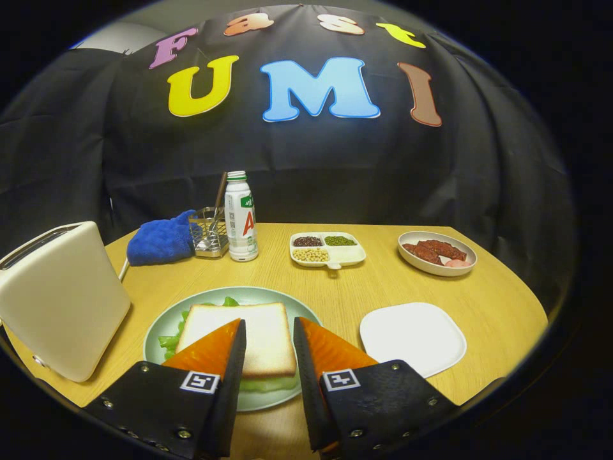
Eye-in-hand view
Locate a fuzzy blue oven mitt and estimate the distance from the camera (mm). Don't guess: give 'N/A' if it isn't shown.
=> [160, 241], 400 mm
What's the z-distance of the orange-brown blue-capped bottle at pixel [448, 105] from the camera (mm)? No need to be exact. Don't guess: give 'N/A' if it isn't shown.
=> N/A
How far does the white plastic bottle lie from the point of view of this shot (mm)? No need to be exact. Don't guess: give 'N/A' if it isn't shown.
=> About 403 mm.
